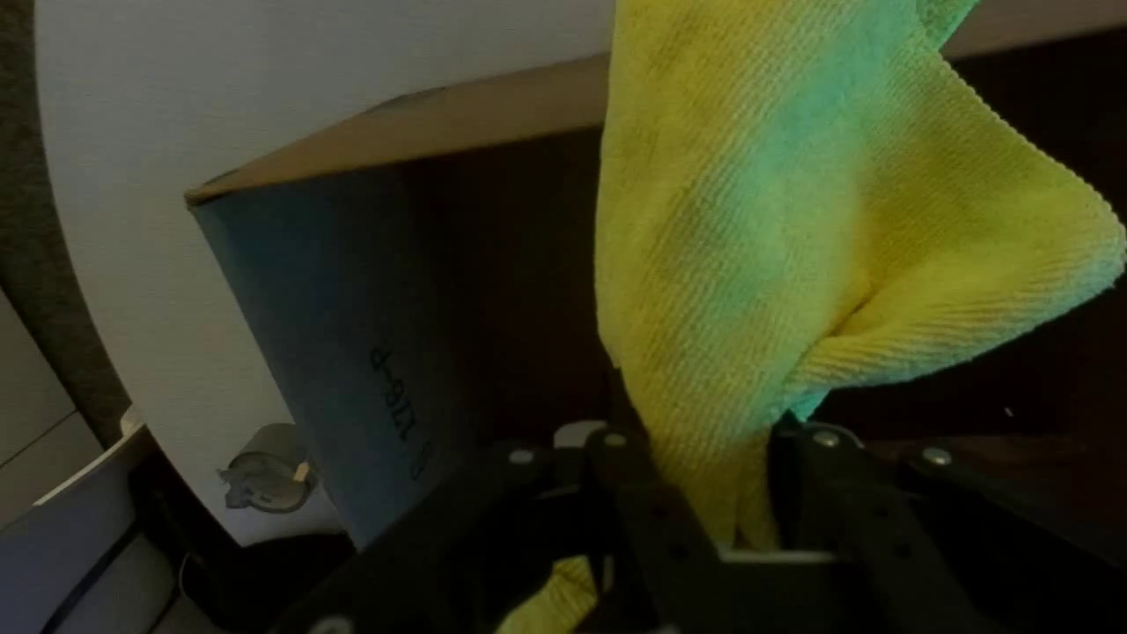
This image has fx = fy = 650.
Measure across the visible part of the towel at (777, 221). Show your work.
Real span ≈ 10.6 cm
Opposite edges: (601, 336), (975, 93)
Span in pixels = √((975 - 601)² + (336 - 93)²) = 446 px
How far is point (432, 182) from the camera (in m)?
0.502
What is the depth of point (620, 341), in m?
0.145
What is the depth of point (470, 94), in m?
0.413
